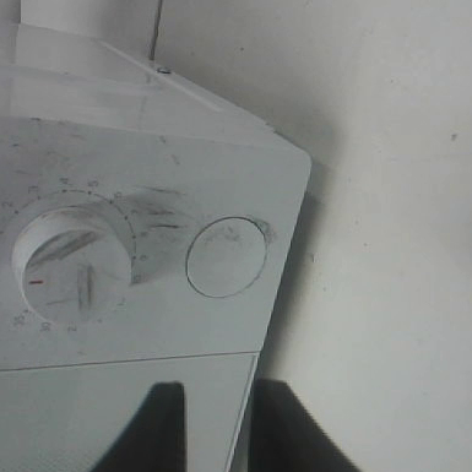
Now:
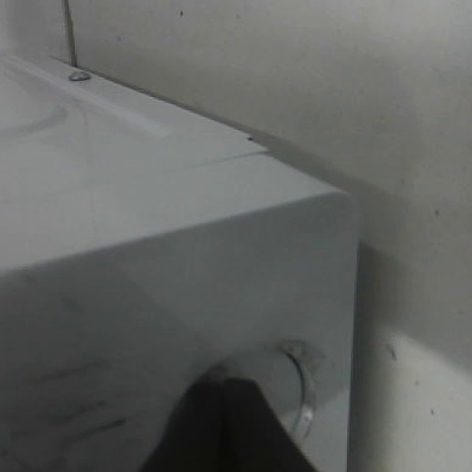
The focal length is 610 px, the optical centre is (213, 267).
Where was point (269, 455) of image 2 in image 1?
on the gripper
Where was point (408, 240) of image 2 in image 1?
[334, 194]
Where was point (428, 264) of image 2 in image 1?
[340, 206]
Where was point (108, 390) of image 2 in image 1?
[177, 206]
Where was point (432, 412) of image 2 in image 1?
[324, 288]
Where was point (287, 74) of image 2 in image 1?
[295, 98]
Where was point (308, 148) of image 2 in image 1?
[296, 141]
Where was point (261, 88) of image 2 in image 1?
[278, 103]
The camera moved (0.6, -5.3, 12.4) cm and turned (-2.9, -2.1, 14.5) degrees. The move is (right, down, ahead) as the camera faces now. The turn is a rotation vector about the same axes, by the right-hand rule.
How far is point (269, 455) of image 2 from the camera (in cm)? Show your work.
Same point in image 1: it moves with the camera, so can't triangulate
Estimated depth ≈ 8.8 cm
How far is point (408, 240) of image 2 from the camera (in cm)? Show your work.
Same point in image 1: (334, 194)
Lens distortion: small
Corrected for the turn = (334, 194) rotated by (2.9, 2.1, -14.5) degrees = (332, 131)
Disparity in y = 131 - 240 = -109 px
Pixels from centre = 131 - 267 = -136 px
Depth = (focal length × move down - pixels from centre × move ahead) / disparity = (610 × (-5.3) - (-136) × 12.4) / (-109) = (-3233 - (-1686.4)) / (-109) = -1546.6 / (-109) = 14.2 cm
